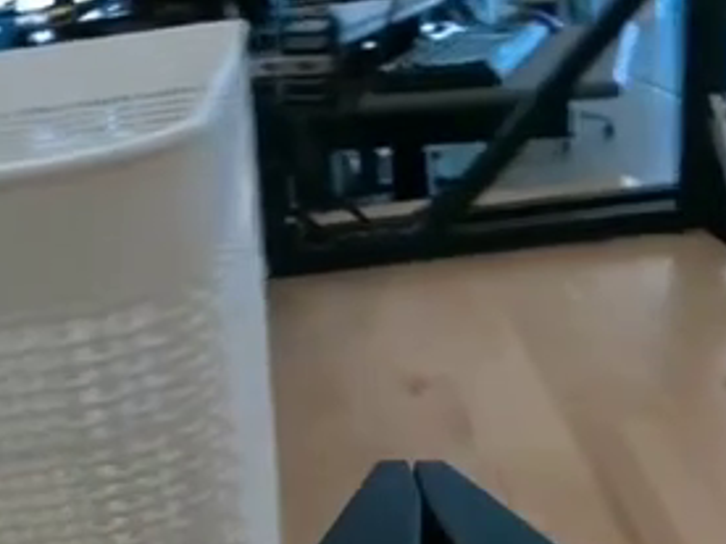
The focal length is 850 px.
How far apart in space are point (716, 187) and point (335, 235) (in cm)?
33.1

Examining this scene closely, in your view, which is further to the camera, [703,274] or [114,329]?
[703,274]

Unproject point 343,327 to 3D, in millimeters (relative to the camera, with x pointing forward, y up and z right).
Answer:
(658, -43, -16)

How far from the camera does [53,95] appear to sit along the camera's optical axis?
40.0 cm

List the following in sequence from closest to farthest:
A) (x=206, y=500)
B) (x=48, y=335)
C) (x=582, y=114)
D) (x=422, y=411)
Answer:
(x=48, y=335) < (x=206, y=500) < (x=422, y=411) < (x=582, y=114)

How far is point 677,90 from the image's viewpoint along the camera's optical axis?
2.388 feet

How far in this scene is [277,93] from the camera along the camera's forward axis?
1.703 feet

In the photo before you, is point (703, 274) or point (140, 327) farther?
point (703, 274)

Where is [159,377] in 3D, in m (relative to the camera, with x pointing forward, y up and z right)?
(0.148, -0.019, -0.036)

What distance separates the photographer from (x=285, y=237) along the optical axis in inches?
29.32

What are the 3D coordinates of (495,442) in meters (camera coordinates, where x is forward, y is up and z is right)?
(0.480, -0.097, 0.075)

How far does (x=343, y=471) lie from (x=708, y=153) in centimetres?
45.9

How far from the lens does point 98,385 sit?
0.141 m

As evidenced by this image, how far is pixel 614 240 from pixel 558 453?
381 millimetres

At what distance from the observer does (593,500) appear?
0.420m

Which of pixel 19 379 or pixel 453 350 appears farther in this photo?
pixel 453 350

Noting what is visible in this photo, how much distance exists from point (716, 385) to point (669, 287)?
169 mm

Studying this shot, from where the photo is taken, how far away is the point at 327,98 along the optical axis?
0.519 m

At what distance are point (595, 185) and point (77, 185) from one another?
0.741 m

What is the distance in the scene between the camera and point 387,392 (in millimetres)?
546

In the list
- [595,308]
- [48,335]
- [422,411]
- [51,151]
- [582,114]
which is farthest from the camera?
[582,114]

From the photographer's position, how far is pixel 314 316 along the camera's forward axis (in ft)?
2.233

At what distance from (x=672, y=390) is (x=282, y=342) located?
0.276m
